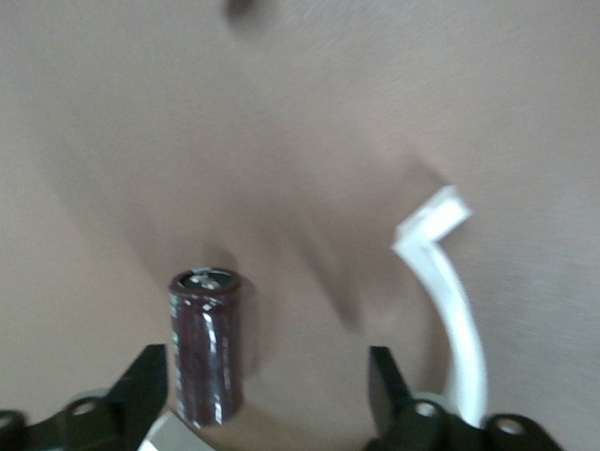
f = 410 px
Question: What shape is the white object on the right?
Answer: A curved strip with a hooked end

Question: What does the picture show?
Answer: A dark brown cylindrical capacitor and a curved white piece are on a plain beige-grey surface, with black gripper fingers at the bottom edge.

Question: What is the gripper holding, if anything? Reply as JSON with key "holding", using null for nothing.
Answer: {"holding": null}

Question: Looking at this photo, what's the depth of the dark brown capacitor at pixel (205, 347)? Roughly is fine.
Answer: In this image, the depth of the dark brown capacitor at pixel (205, 347) is roughly 17 centimetres.

